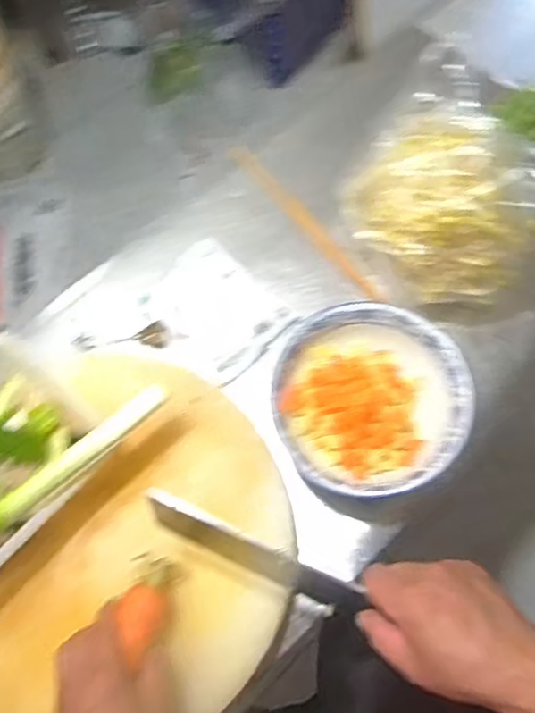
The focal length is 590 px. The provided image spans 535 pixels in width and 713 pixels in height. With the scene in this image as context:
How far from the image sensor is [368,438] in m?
0.607

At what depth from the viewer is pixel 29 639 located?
1.942 feet

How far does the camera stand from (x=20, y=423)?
2.129 ft

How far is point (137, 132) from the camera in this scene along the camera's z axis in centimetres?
197.0

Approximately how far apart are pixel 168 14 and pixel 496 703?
211.5 cm

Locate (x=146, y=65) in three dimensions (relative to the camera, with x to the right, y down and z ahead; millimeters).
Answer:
(-391, -950, 1963)

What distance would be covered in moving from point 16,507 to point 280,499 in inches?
10.35

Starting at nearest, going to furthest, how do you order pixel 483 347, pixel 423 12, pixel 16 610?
pixel 16 610, pixel 483 347, pixel 423 12

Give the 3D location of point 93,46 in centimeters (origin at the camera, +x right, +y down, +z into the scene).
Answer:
(-54.8, -98.0, 191.3)

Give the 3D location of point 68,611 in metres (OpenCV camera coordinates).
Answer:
(-0.200, 0.258, 0.610)

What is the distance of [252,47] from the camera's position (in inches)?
71.28

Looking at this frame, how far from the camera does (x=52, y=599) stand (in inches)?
23.78

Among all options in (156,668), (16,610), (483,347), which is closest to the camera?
(156,668)

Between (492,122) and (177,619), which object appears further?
(492,122)

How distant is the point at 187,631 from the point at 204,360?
0.298 metres

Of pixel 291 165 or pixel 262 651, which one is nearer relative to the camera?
pixel 262 651

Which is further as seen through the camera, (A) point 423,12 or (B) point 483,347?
(A) point 423,12

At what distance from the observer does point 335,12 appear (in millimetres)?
1816

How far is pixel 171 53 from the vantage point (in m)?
1.967

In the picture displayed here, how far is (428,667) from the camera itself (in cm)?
38.8

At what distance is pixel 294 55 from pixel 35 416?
5.236 feet

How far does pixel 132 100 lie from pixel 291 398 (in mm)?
1656

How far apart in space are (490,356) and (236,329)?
12.59 inches
